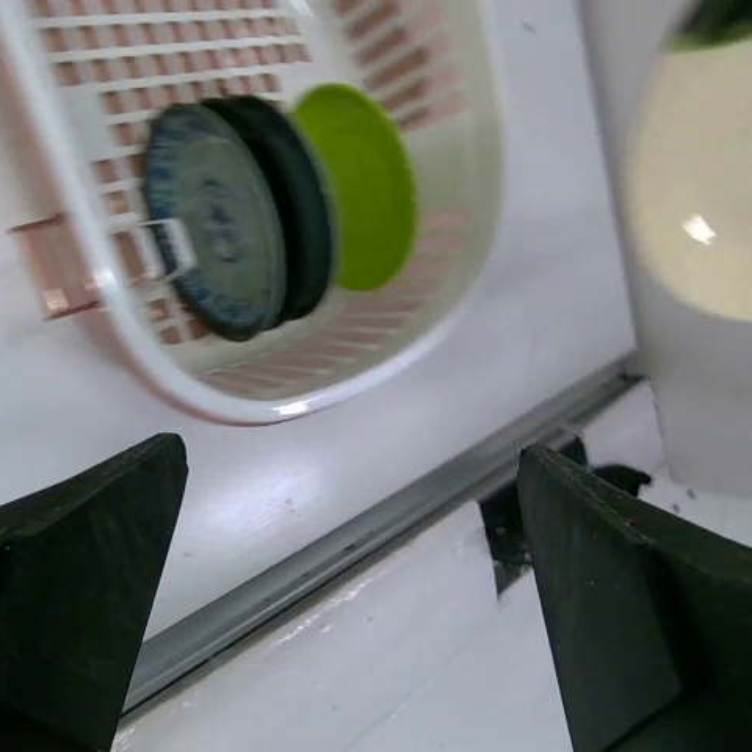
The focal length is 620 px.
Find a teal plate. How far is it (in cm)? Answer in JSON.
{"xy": [213, 218], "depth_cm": 39.0}
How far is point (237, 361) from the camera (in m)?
0.49
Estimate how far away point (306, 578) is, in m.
0.55
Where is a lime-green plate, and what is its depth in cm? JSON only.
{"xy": [356, 184], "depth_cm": 45.5}
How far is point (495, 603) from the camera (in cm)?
69.8
